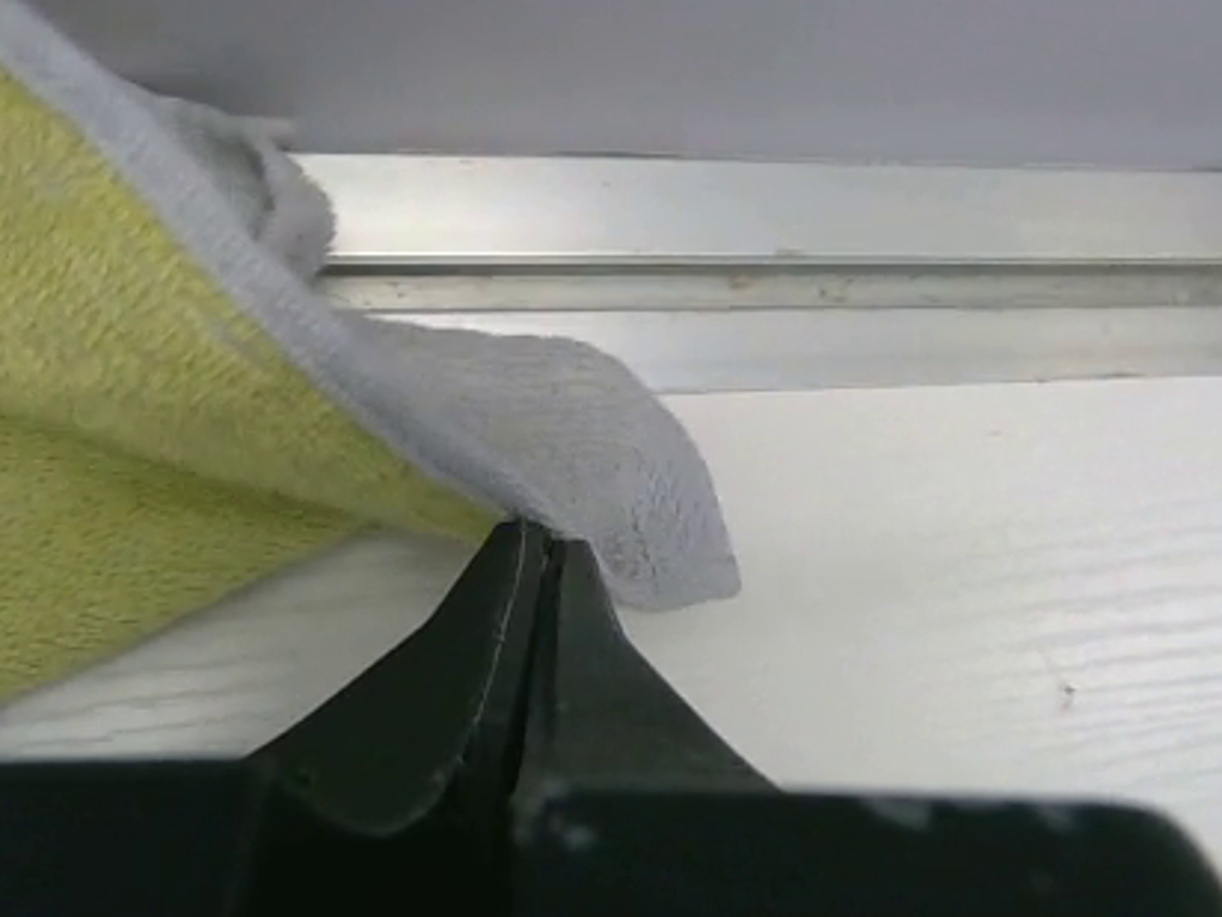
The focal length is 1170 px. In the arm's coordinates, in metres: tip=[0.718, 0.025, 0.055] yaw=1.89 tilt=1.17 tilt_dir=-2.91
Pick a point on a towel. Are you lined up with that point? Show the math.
Towel: at (4, 384)
Going straight down, the gripper lands at: (510, 588)
Offset right in the picture ≈ -0.068 m
Offset up in the picture ≈ 0.020 m
Picture right, in the arm's axes = (cos(yaw), sin(yaw)) = (cos(1.89), sin(1.89)) = (-0.314, 0.949)
Picture up, in the arm's axes = (-sin(yaw), cos(yaw)) = (-0.949, -0.314)
Move = offset right × picture right + offset up × picture up = -0.068 × (-0.314, 0.949) + 0.020 × (-0.949, -0.314) = (0.002, -0.071) m
Goal = tip + move = (0.718, 0.025) + (0.002, -0.071) = (0.720, -0.046) m
Length of the move = √(0.002² + (-0.071)²) = 0.071 m
Lined up (within 0.02 m)? 0.071 ≥ 0.02, so no
